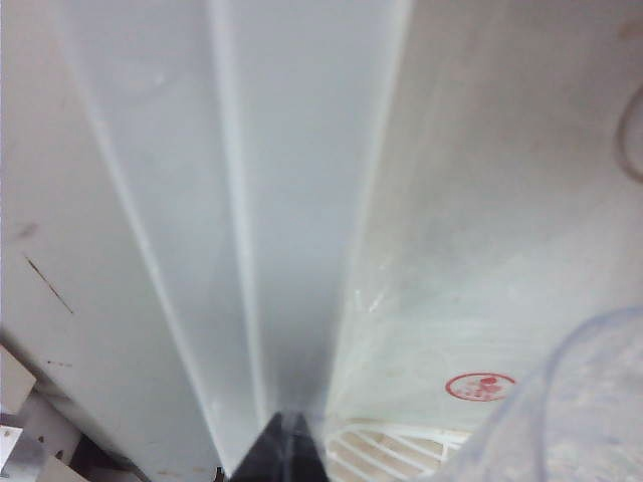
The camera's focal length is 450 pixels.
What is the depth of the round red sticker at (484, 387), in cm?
16.6
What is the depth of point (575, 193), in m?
0.098
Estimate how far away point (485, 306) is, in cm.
13.3
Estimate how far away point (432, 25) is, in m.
0.077
